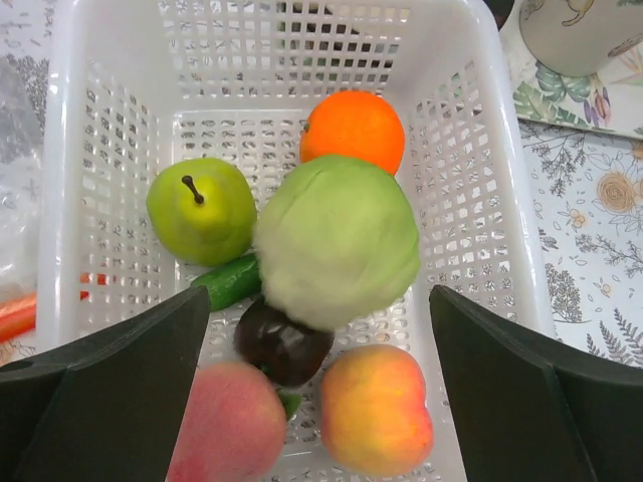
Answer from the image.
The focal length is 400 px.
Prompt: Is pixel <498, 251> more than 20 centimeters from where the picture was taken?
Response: yes

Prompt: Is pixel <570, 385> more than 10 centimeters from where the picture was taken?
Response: no

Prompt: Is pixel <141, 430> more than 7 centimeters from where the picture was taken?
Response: yes

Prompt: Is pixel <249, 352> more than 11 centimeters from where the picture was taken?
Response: yes

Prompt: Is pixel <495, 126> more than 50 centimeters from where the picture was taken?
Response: no

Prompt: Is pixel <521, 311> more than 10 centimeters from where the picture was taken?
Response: yes

